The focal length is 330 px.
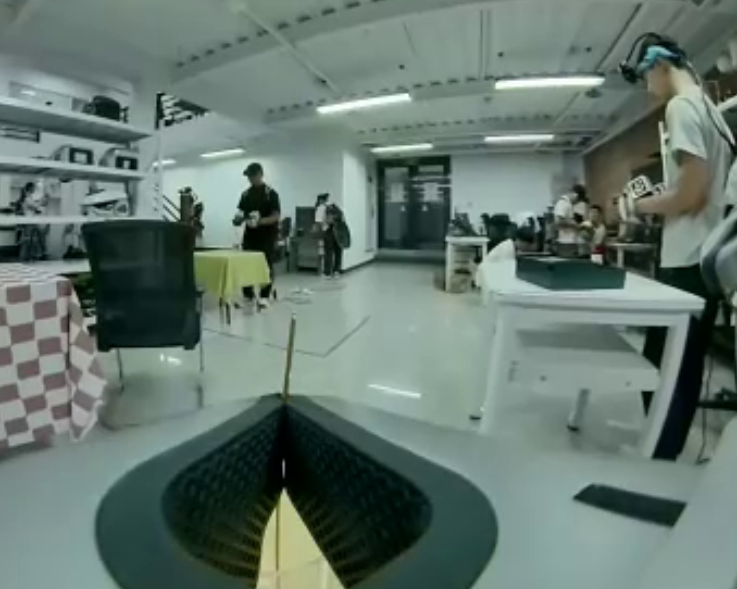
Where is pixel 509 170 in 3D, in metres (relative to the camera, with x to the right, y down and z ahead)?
(2.652, -2.150, 5.752)

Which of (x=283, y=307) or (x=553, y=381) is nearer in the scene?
(x=553, y=381)

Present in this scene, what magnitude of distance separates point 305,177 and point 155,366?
4.42 metres

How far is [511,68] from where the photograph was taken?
142.84 inches

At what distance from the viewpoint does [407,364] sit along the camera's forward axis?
2.46 m

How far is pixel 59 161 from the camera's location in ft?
5.31

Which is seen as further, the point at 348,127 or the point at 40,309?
the point at 348,127

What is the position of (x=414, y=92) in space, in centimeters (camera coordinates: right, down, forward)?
(78.6, -287.1, 429.9)

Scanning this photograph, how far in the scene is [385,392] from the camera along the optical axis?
2037mm

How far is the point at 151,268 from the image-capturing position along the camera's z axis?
1.19 metres

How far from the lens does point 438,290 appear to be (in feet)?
17.05

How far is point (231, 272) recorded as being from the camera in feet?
9.41

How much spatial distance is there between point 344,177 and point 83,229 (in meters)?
4.83

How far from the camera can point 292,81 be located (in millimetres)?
3766

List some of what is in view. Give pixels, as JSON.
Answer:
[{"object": "spoon", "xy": [290, 357]}]

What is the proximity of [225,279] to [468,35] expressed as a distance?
3.56 m

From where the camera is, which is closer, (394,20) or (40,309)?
(40,309)

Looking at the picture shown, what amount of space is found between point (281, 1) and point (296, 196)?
361.3cm
